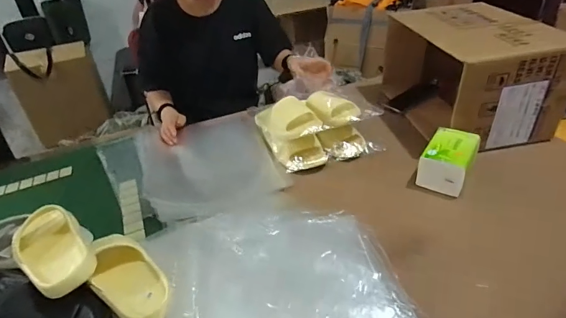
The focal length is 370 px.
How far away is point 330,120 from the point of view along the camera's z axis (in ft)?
2.804

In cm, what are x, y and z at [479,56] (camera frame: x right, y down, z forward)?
(38.5, -20.0, 72.1)

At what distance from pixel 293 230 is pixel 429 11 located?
72.2 centimetres

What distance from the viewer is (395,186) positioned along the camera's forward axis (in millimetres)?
771

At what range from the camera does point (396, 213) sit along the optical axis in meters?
0.719

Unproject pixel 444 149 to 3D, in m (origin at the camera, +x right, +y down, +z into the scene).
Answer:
(0.322, -0.018, 0.735)

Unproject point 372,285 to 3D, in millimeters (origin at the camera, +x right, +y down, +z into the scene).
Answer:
(138, 194, 564)

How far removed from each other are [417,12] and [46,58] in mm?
1902

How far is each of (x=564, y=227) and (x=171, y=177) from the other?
84.9 centimetres

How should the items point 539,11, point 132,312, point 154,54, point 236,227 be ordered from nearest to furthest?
point 132,312 → point 236,227 → point 154,54 → point 539,11

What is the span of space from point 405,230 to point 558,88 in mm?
449

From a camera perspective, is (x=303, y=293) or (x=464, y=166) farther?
(x=464, y=166)

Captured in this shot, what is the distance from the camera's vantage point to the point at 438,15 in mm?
942

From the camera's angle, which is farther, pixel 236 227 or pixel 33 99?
pixel 33 99

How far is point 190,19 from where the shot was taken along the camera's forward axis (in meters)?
1.019

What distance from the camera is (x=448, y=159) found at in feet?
2.354

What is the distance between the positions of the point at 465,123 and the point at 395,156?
0.524ft

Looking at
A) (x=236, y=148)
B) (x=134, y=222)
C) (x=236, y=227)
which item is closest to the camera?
(x=236, y=227)

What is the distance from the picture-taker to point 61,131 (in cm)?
203.2

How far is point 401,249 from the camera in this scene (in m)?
0.660

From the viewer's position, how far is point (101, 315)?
0.567 metres

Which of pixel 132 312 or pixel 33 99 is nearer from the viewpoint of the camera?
pixel 132 312

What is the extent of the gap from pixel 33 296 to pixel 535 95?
38.89 inches
